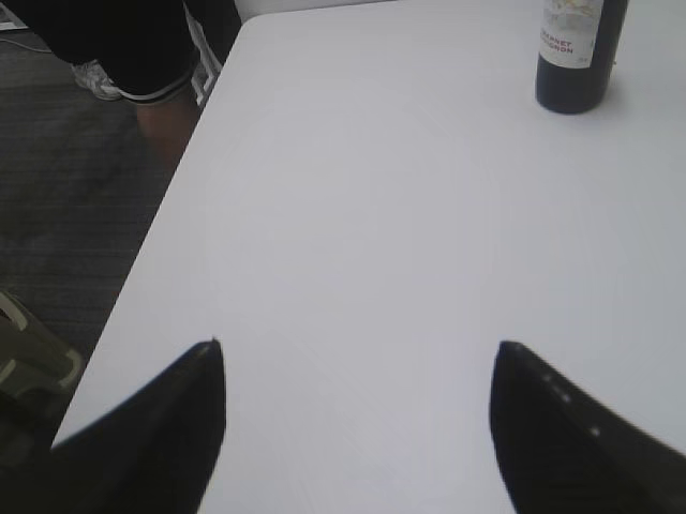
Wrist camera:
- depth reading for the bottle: 0.357 metres.
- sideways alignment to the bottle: Right: 0.153 metres.
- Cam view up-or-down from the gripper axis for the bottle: Up.
